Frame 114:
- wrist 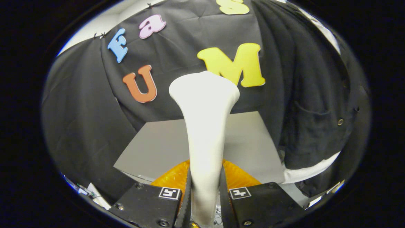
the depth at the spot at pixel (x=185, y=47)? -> approx. 53 cm
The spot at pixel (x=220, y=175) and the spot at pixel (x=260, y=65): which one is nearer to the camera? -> the spot at pixel (x=220, y=175)
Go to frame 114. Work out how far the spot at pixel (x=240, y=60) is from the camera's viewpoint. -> approx. 52 cm
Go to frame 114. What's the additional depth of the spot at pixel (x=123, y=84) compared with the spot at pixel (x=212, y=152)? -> approx. 58 cm
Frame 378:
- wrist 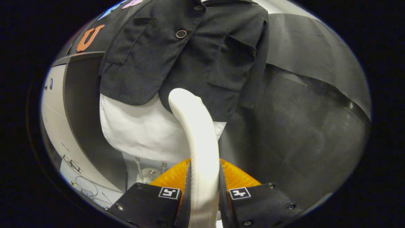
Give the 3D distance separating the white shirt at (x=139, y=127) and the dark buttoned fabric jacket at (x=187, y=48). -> approx. 21 cm
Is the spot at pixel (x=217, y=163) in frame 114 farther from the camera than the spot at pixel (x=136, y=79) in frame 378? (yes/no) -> no
